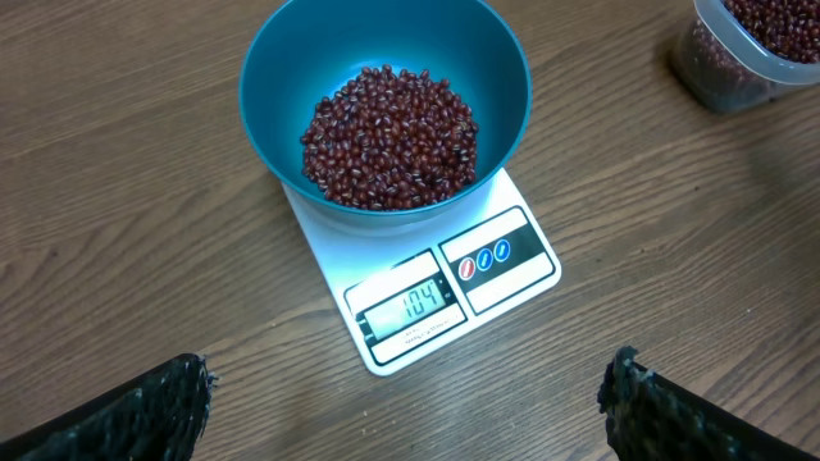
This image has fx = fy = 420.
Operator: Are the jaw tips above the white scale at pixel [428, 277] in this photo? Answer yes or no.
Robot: no
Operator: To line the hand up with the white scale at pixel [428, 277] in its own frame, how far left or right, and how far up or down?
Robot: right: 12 mm and down: 82 mm
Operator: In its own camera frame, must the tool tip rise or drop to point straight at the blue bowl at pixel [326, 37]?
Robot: up
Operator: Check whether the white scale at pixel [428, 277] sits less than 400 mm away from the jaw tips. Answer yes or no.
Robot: yes
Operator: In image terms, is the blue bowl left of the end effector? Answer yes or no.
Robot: yes
